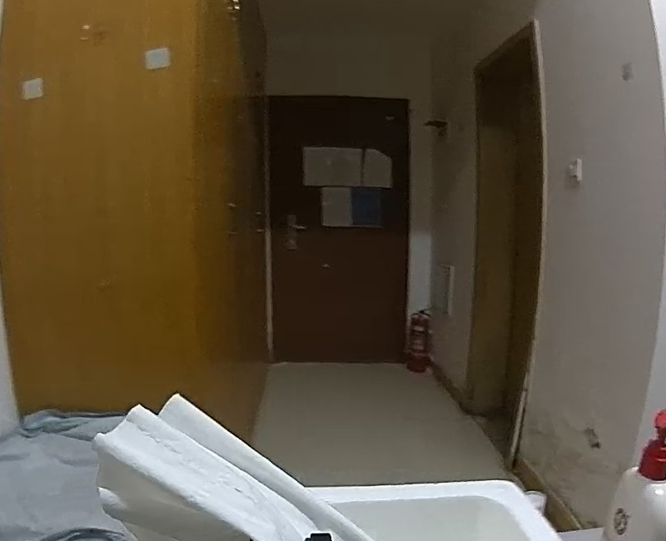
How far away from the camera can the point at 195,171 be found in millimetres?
1288

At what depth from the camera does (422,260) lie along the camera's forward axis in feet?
12.800

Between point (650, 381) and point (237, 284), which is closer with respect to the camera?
point (650, 381)

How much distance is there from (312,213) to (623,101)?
264.6cm

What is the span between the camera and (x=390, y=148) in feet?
12.540

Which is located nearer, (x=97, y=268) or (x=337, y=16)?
(x=97, y=268)

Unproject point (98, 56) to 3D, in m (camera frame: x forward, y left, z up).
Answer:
(1.216, 0.598, 0.627)

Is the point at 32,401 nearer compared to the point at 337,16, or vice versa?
the point at 32,401

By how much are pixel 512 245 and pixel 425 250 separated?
3.805ft

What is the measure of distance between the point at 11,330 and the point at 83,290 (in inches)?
10.68

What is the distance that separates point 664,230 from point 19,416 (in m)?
1.959

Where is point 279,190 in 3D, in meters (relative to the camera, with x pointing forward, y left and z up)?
(3.807, 0.386, 0.610)

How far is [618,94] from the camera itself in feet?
4.733

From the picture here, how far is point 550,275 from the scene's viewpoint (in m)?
1.978

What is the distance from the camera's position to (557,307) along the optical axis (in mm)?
1900

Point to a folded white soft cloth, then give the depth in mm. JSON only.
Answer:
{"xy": [235, 504], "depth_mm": 109}

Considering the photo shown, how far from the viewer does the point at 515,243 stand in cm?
269.2

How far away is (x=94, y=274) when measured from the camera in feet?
4.155
